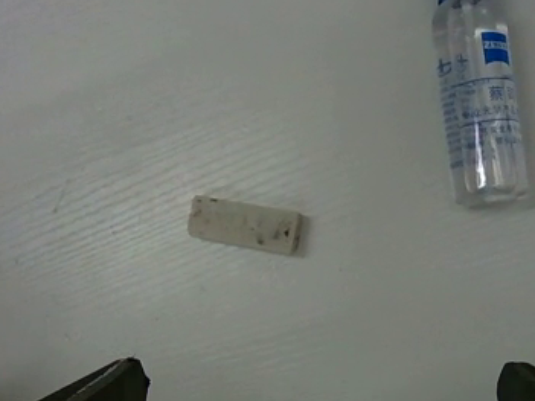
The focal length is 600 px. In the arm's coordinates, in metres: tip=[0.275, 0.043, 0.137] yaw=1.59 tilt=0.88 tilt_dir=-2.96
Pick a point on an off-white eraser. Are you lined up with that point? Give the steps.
Off-white eraser: pixel (229, 223)
Going straight down, the gripper lands at: (378, 335)
Gap right in the image ≈ -0.069 m
Gap up in the image ≈ 0.054 m
Image right, in the arm's axes = (cos(yaw), sin(yaw)) = (cos(1.59), sin(1.59)) = (-0.019, 1.000)
Image up, in the arm's axes = (-sin(yaw), cos(yaw)) = (-1.000, -0.019)
Move = gap right * image right + gap up * image up = -0.069 * (-0.019, 1.000) + 0.054 * (-1.000, -0.019) = (-0.053, -0.070) m
Target = tip + move = (0.275, 0.043) + (-0.053, -0.070) = (0.222, -0.027) m
Length of the move = sqrt((-0.053)^2 + (-0.070)^2) = 0.088 m
Lined up (within 0.02 m)? 0.088 >= 0.02, so no
